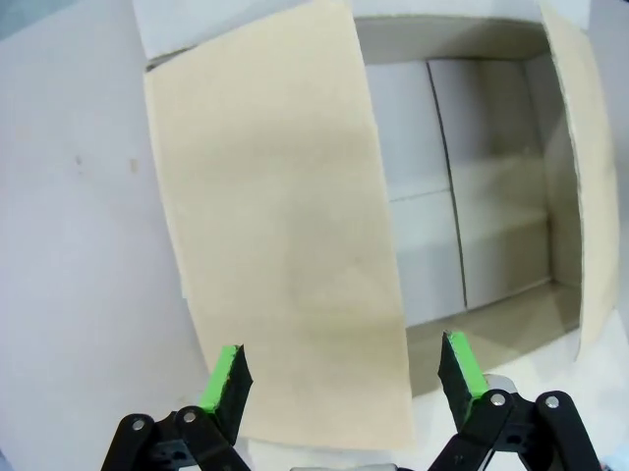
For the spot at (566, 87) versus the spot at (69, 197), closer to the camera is the spot at (566, 87).
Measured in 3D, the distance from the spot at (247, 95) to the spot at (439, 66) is 22.5 cm.
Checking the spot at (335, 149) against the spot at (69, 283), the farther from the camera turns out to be the spot at (69, 283).
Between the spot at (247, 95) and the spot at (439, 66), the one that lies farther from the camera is the spot at (439, 66).
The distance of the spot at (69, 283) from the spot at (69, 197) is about 8.2 cm.
